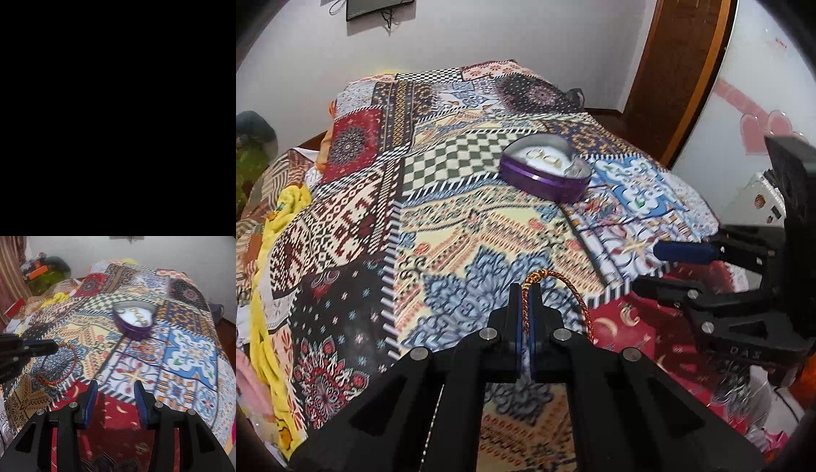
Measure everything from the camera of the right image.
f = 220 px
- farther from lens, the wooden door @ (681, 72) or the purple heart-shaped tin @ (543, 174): the wooden door
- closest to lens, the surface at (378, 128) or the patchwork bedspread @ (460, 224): the patchwork bedspread @ (460, 224)
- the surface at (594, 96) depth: 173 cm
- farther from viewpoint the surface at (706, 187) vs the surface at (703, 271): the surface at (706, 187)
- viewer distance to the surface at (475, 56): 107 cm
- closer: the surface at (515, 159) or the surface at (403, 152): the surface at (515, 159)
